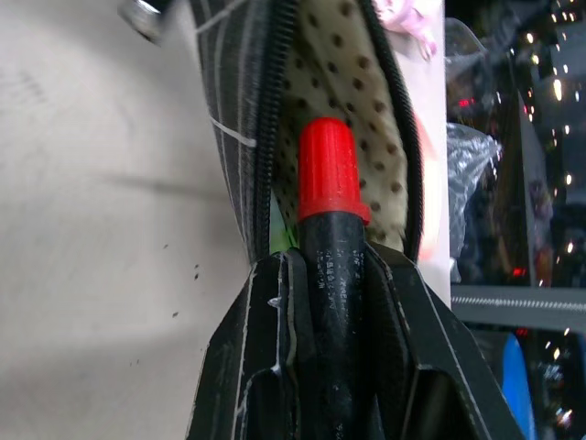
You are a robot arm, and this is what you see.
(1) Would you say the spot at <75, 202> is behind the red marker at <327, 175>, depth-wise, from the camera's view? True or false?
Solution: True.
